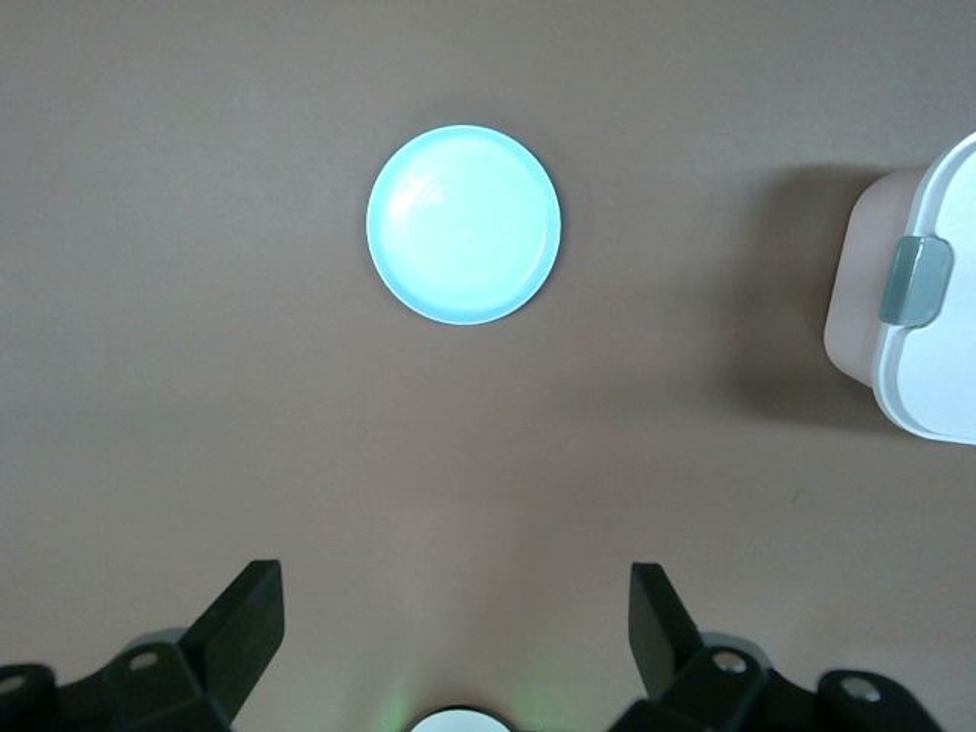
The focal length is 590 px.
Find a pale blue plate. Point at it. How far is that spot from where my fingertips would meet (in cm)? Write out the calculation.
Where the fingertips would meet: at (455, 596), depth ~ 16.4 cm
Pale blue plate: at (462, 214), depth ~ 57.1 cm
Ahead = object depth - fingertip depth = 57.1 - 16.4 = 40.7 cm
Right of the fingertips ~ -1.9 cm
Down from the fingertips ~ -21.5 cm
Distance = sqrt(ahead**2 + right**2 + down**2) = sqrt(40.7**2 + (-1.9)**2 + (-21.5)**2) = 46.1 cm
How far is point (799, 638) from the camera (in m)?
0.678
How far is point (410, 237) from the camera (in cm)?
57.6
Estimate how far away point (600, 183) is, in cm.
56.7
